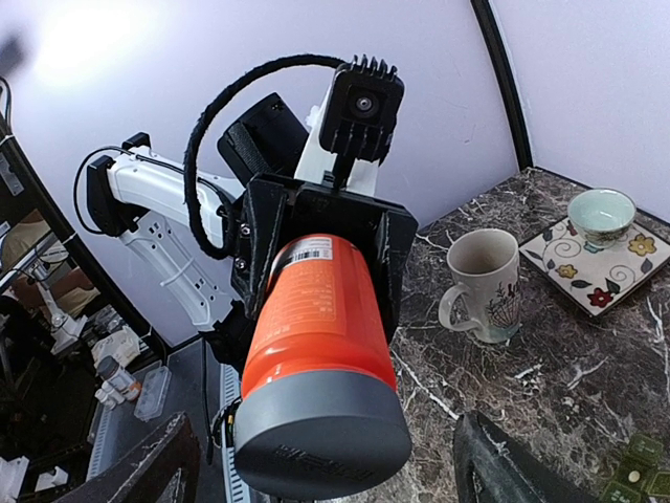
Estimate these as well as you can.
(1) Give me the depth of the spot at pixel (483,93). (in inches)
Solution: Roughly 28.4 inches.
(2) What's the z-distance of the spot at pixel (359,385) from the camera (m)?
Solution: 0.090 metres.
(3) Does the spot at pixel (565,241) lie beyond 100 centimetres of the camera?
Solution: No.
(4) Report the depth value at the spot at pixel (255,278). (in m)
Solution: Depth: 0.144 metres.
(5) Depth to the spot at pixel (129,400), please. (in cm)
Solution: About 68.8 centimetres from the camera.
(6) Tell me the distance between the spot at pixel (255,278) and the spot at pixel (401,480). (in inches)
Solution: About 13.9 inches, straight-line.
